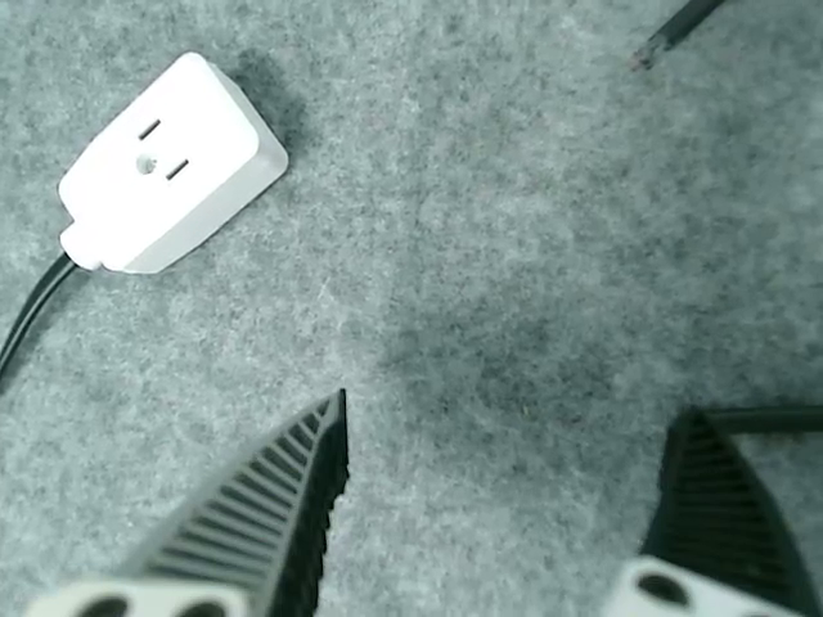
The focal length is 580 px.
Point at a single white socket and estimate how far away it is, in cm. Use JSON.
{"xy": [167, 167], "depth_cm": 10.8}
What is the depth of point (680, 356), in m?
0.112
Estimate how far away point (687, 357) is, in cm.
11.2
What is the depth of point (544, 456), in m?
0.117
